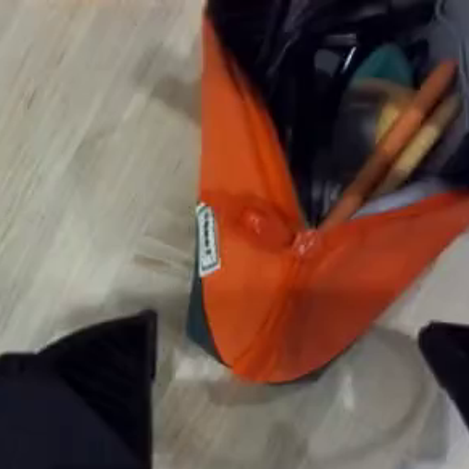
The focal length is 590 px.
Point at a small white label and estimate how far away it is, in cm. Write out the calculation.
Location: (203, 211)
Opposite edges: (207, 205), (209, 272)
Apparent span = √((209 - 207)² + (272 - 205)²) = 67 px
Physical span ≈ 3.2 cm
Distance = focal length · physical span / apparent span = 590 · 3.2 / 67 = 28.2 cm
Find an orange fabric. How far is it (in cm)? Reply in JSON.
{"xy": [303, 282], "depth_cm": 25.3}
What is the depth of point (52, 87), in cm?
35.6
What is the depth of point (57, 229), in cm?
34.7
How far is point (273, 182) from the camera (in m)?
0.249
